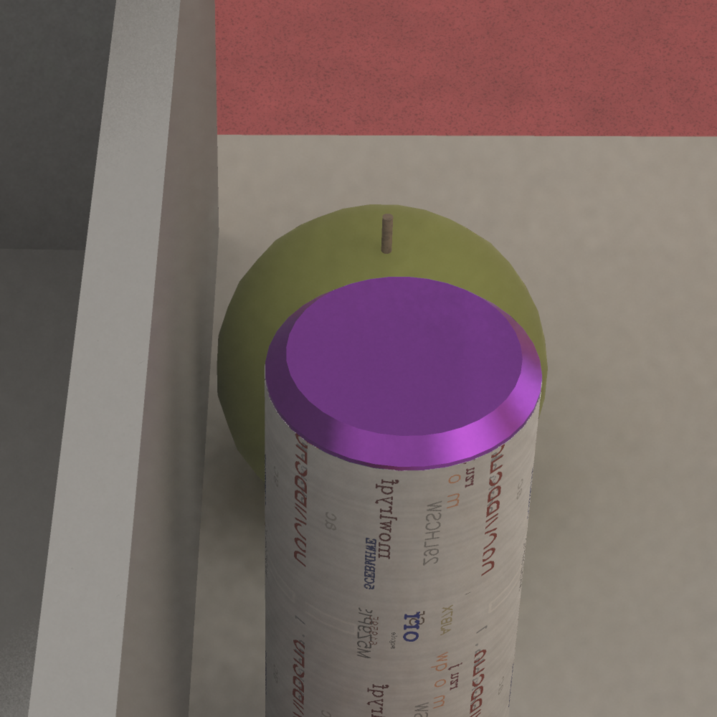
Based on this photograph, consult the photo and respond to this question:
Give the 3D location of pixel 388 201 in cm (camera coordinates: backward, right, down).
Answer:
(-72.4, 0.9, -4.5)

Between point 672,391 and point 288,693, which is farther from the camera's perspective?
point 672,391

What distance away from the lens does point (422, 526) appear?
1.547 ft

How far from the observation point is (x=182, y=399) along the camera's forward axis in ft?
1.748

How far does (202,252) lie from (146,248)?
17.1cm

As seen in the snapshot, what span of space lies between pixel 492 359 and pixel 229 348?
136mm

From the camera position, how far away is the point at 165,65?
0.483 metres

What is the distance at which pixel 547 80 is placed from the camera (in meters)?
1.935

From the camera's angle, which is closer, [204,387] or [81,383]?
[81,383]

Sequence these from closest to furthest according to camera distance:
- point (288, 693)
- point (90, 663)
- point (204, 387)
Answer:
point (90, 663), point (288, 693), point (204, 387)

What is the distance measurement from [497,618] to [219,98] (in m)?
1.434

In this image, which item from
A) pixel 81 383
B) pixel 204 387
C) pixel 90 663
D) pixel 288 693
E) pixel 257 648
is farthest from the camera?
pixel 204 387

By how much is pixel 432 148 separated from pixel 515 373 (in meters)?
0.278

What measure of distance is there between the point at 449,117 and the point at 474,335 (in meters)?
1.427

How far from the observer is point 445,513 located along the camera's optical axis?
470 mm

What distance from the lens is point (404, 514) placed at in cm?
46.9

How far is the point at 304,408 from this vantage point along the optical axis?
1.533 ft

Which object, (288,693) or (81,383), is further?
(288,693)

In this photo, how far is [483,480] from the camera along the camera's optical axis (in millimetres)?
469

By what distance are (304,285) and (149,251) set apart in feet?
0.486

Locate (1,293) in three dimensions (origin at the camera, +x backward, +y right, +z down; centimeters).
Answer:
(-68.6, -9.8, -1.8)

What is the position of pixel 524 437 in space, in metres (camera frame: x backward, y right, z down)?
(-0.474, 0.031, 0.015)

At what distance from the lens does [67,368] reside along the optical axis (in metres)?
0.664
